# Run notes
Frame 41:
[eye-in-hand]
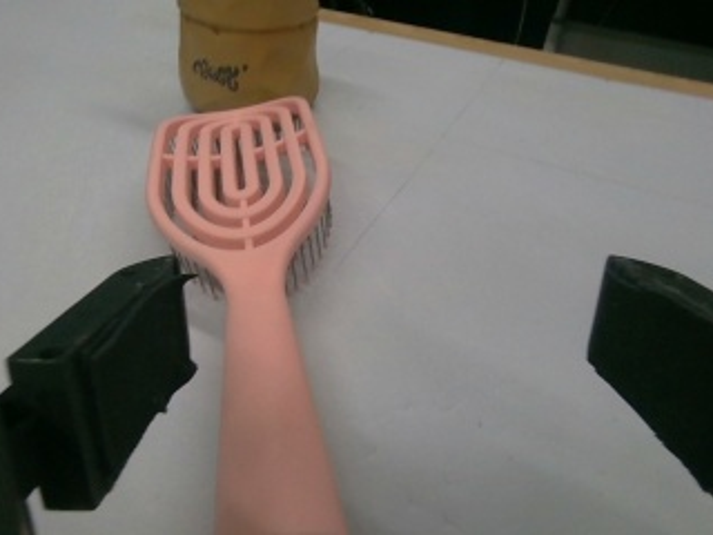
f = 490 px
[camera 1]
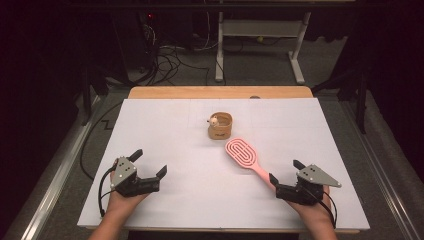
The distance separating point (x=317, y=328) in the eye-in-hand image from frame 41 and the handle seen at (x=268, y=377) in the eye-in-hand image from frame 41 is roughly 5cm.
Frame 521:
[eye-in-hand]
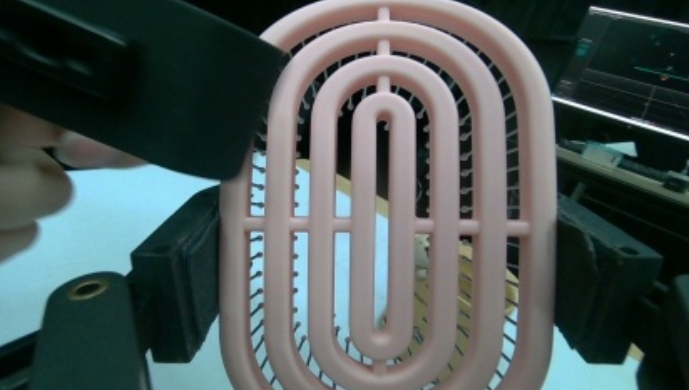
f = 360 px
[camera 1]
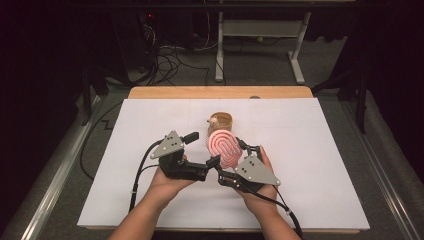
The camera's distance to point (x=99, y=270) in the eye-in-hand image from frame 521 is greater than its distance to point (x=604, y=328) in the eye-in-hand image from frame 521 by 22cm.
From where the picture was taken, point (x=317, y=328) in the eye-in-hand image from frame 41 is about 18cm away.
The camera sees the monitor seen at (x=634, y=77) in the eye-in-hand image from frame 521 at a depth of 128cm.
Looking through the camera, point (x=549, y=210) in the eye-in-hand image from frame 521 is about 7cm away.
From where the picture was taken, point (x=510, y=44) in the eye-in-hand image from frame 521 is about 8cm away.
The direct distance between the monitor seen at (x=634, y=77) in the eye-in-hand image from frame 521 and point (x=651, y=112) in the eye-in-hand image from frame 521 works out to 14cm.
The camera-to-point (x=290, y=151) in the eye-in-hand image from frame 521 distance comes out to 8cm.
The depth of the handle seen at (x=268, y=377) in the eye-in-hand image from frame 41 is 13cm.
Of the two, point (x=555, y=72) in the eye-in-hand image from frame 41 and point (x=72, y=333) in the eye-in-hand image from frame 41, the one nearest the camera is point (x=72, y=333) in the eye-in-hand image from frame 41.
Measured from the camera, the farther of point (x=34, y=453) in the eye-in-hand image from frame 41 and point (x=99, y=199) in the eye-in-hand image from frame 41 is point (x=99, y=199) in the eye-in-hand image from frame 41.
